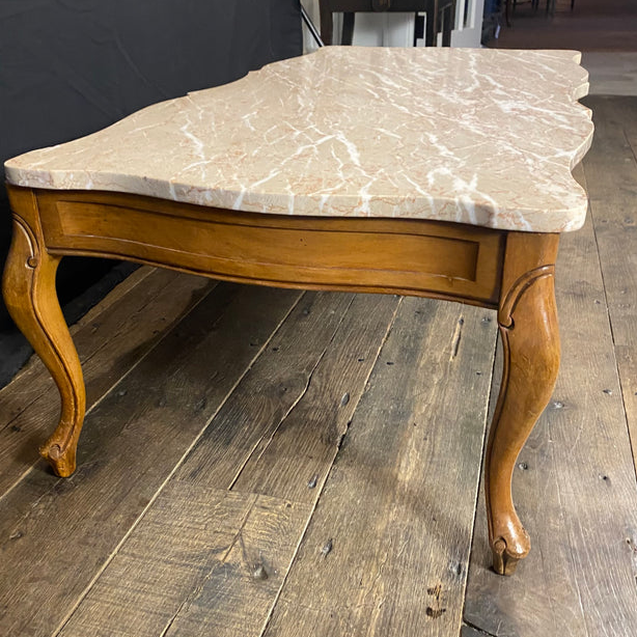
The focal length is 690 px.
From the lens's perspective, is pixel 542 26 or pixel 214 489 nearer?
pixel 214 489

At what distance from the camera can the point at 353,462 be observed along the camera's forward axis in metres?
1.05

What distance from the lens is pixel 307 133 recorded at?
37.6 inches

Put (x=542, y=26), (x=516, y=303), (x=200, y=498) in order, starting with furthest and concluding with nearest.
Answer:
(x=542, y=26) → (x=200, y=498) → (x=516, y=303)

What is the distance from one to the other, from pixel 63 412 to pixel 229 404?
290mm

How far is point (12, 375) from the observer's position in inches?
50.6

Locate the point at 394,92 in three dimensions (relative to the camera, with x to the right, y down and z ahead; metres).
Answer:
(0.13, -0.38, 1.18)

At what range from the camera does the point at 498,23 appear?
228 inches

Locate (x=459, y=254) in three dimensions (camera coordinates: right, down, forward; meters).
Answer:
(0.15, -0.07, 0.74)

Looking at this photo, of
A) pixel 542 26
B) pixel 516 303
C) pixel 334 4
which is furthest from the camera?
pixel 542 26

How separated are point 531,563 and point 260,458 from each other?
416 millimetres

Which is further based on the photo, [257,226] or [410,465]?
[410,465]

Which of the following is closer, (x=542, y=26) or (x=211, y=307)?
(x=211, y=307)

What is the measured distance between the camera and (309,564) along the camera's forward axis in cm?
87

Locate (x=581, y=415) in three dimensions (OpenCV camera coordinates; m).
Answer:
(0.43, 0.16, 1.15)

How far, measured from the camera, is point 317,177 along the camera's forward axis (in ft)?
2.54

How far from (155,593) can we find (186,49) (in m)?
1.47

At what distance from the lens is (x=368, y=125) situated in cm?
99

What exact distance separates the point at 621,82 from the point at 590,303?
8.87ft

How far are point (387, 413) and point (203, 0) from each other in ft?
4.42

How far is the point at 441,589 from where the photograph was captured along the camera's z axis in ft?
2.74

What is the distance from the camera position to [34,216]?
0.87 meters

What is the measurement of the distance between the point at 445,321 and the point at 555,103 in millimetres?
509
